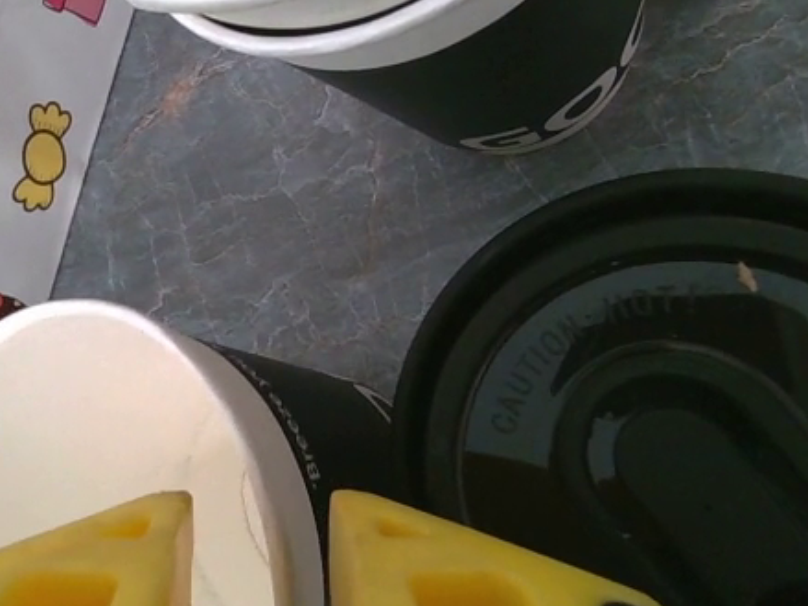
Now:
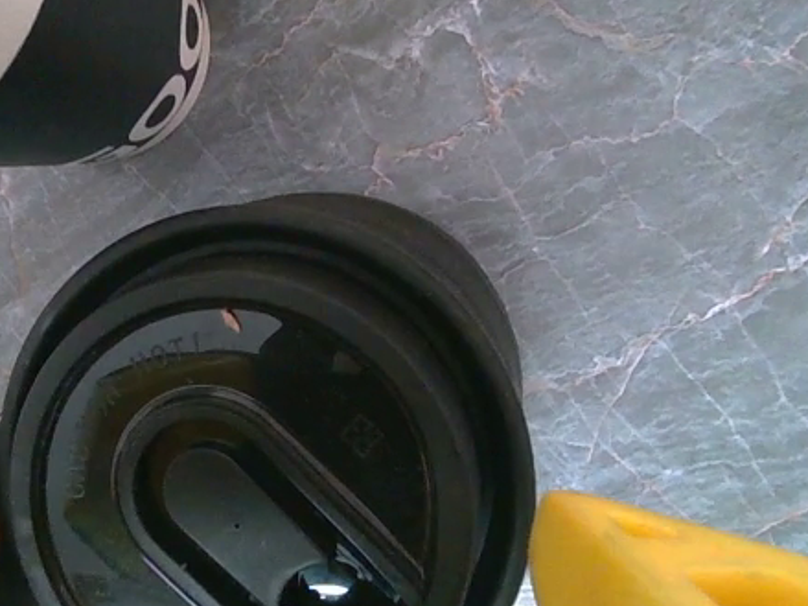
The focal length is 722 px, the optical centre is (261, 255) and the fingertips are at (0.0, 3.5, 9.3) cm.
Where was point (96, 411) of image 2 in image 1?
[549, 345]
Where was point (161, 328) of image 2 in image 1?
[650, 273]
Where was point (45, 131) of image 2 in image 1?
[500, 86]
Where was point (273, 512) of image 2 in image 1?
[765, 505]
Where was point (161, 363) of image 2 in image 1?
[642, 309]
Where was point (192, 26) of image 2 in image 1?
[639, 22]
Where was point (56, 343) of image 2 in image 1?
[507, 275]
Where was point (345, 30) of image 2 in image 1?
out of view
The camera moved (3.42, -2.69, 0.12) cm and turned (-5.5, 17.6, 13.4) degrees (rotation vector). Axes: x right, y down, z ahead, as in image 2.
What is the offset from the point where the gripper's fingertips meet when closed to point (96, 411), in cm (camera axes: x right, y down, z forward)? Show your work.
Same point in image 1: (549, 345)
Lens distortion: small
Without the rotation = (549, 345) rotated by (5.5, -17.6, -13.4) degrees = (318, 232)
Shift in x = 318 - 96 = 222 px
Pixels from centre = 318 - 261 = 57 px
Depth = (focal length · move right - pixels from centre · move ahead) / shift = (722 · 3.42 - 57 · 0.12) / 222 = (2469.24 - 6.84) / 222 = 2462.4 / 222 = 11.1 cm
Right of the camera = (x - centre x) · depth / focal length = (96 - 261) · 11.1 / 722 = -2.5 cm
Down from the camera = (y - centre y) · depth / focal length = (411 - 255) · 11.1 / 722 = 2.4 cm
From the fingertips = (right, down, depth) - fingertips = (-2.5, 2.4, 11.1) - (0.0, 3.5, 9.3) = (-2.5, -1.1, 1.8) cm
If I closed now, would that point be between the fingertips? no
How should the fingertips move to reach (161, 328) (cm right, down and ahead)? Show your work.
Same point in image 1: (650, 273)
Lens distortion: small
Without the rotation = (650, 273) rotated by (5.5, -17.6, -13.4) degrees = (388, 148)
Shift in x = 388 - 161 = 227 px
Pixels from centre = 388 - 261 = 127 px
Depth = (focal length · move right - pixels from centre · move ahead) / shift = (722 · 3.42 - 127 · 0.12) / 227 = (2469.24 - 15.24) / 227 = 2454 / 227 = 10.8 cm
Right of the camera = (x - centre x) · depth / focal length = (161 - 261) · 10.8 / 722 = -1.5 cm
Down from the camera = (y - centre y) · depth / focal length = (328 - 255) · 10.8 / 722 = 1.1 cm
From the fingertips = (right, down, depth) - fingertips = (-1.5, 1.1, 10.8) - (0.0, 3.5, 9.3) = (-1.5, -2.4, 1.5) cm
If I closed now, would that point be between the fingertips? no
